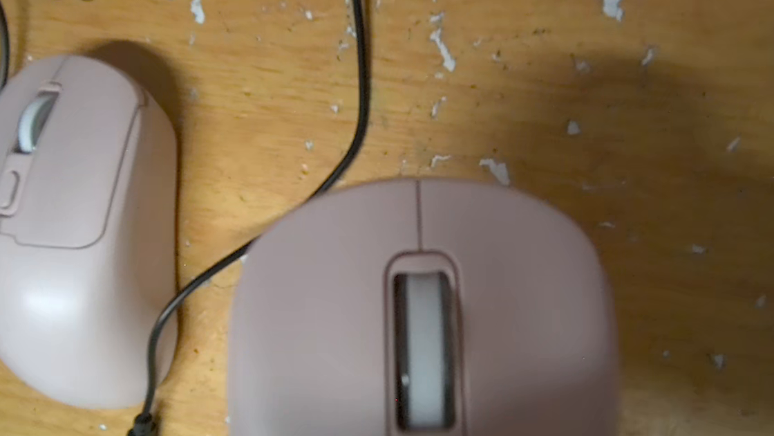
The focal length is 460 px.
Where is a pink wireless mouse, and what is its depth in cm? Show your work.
Location: (70, 189)
Edge pixels: (69, 403), (73, 56)
Size in pixels = √((73 − 69)² + (403 − 56)²) = 347 px
True size ≈ 10.0 cm
Distance from the camera = focal length × true size ÷ size in pixels = 460 × 10.0 ÷ 347 = 13.3 cm
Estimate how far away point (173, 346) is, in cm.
15.7
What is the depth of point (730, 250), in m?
0.119
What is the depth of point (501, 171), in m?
0.131
